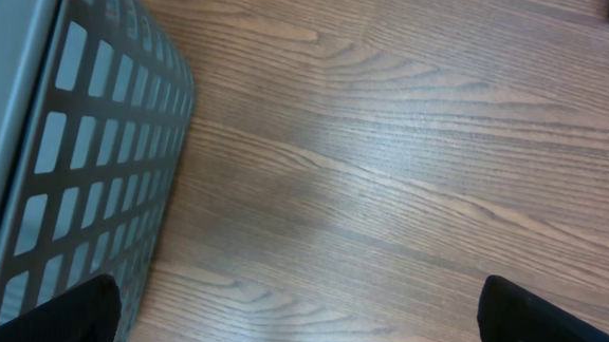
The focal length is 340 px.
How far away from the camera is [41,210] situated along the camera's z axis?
0.475ft

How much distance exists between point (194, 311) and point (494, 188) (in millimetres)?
359

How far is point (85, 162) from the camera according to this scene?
0.168 metres

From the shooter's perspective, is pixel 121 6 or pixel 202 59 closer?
pixel 121 6

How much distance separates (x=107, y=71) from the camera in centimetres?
16.4

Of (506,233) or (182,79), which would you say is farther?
(506,233)

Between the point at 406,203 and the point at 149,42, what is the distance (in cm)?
28.7

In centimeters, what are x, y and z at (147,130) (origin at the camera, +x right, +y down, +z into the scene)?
(-11.0, -2.8, 23.6)

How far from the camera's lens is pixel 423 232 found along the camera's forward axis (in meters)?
0.375

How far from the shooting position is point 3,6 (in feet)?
0.350

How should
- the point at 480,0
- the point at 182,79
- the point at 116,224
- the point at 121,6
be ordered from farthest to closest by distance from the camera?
1. the point at 480,0
2. the point at 182,79
3. the point at 116,224
4. the point at 121,6

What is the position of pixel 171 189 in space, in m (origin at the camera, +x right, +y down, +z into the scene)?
(-0.148, 0.021, 0.377)

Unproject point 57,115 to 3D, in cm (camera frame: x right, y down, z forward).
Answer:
(-10.2, -2.3, 13.8)

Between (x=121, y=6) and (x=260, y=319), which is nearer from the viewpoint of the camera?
(x=121, y=6)

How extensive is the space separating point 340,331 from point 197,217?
0.674ft

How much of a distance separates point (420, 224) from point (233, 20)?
0.297 metres

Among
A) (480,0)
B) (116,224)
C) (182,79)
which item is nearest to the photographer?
(116,224)

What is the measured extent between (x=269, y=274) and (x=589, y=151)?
36.5 cm

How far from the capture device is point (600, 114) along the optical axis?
364mm

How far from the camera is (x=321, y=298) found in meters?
0.382

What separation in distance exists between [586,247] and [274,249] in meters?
0.335

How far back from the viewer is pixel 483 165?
369mm

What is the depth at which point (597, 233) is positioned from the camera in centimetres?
37.1
